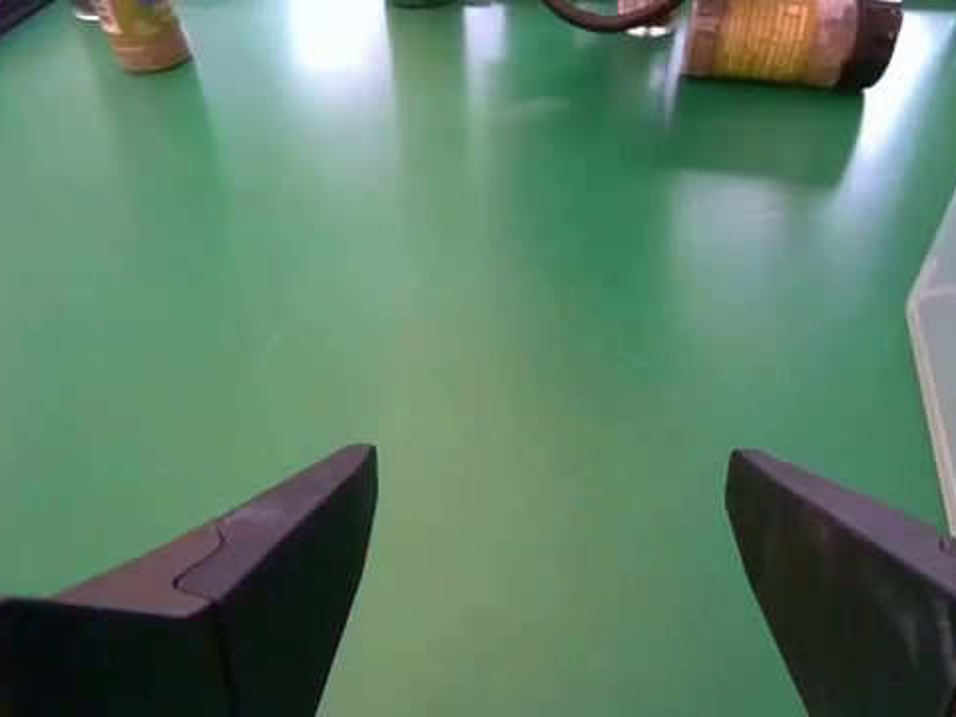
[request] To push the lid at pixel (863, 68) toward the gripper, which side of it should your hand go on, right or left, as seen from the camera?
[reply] Right.
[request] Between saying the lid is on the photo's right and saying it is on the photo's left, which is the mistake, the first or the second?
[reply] The second.
